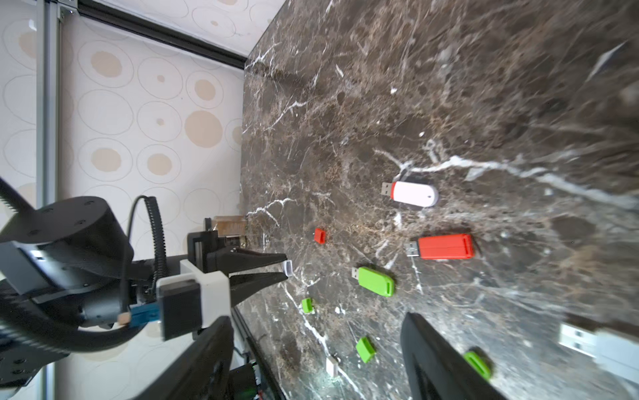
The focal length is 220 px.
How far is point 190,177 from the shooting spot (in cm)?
68.5

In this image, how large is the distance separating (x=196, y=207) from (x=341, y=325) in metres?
0.60

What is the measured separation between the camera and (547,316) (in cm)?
13.2

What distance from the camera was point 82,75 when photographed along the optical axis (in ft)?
1.76

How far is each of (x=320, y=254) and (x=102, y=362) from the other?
73.0cm

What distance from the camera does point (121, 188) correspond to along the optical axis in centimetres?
59.6

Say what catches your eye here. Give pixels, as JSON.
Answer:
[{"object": "cover", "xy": [287, 268]}]

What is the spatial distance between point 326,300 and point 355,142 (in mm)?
203

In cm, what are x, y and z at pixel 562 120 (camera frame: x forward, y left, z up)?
(12.8, -14.0, 4.2)

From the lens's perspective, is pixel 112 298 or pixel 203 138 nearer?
pixel 112 298

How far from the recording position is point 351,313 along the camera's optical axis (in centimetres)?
27.1

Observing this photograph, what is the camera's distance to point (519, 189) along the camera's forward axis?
14.4 centimetres

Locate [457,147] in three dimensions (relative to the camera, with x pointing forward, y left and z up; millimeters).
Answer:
(175, -108, 38)

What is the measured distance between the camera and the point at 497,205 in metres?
0.15

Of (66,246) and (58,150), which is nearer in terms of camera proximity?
(66,246)

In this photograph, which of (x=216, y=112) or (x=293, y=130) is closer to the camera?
(x=293, y=130)

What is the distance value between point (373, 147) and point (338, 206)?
0.09 m

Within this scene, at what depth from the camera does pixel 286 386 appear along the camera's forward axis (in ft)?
1.36
